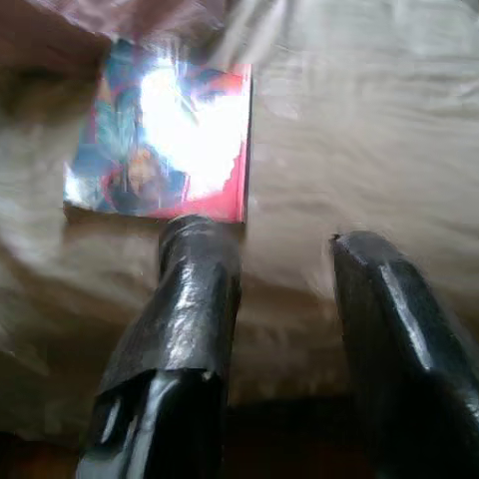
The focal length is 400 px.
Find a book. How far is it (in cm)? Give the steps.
Pixel: (167, 136)
Edge pixels: (86, 124), (248, 143)
Span in pixels = sqrt((248 - 86)^2 + (143 - 124)^2) = 163 px
True span: about 15.3 cm
Depth = focal length * true span / span in pixels = 400 * 15.3 / 163 = 37.5 cm
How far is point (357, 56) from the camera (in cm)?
52.3
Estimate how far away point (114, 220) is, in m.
0.33
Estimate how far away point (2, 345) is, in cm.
30.8
